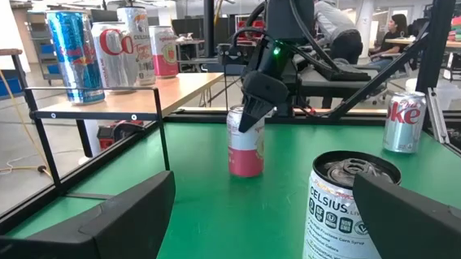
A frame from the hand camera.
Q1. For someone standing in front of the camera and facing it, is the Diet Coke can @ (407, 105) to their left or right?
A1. left

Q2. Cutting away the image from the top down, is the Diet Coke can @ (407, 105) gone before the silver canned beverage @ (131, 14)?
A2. no

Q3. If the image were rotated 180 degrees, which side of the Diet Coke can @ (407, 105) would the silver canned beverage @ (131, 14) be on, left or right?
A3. right

